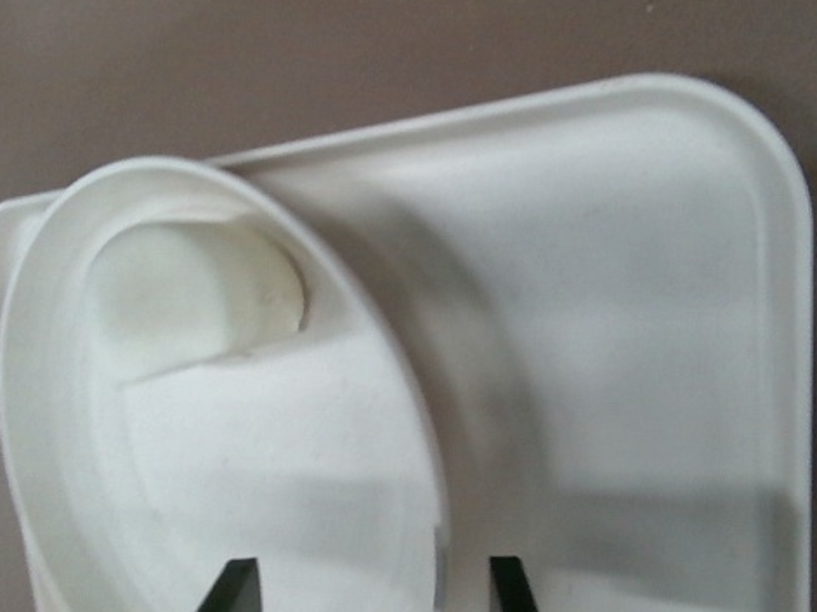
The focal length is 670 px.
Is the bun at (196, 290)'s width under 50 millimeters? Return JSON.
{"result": true}
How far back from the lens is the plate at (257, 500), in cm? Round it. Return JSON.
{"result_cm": 24}
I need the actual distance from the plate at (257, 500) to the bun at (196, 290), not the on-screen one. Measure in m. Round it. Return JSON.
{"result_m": 0.09}
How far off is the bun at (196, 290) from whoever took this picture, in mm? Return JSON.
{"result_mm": 179}
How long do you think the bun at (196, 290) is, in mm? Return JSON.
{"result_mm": 57}
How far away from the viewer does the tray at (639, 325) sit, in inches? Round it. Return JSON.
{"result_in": 6}
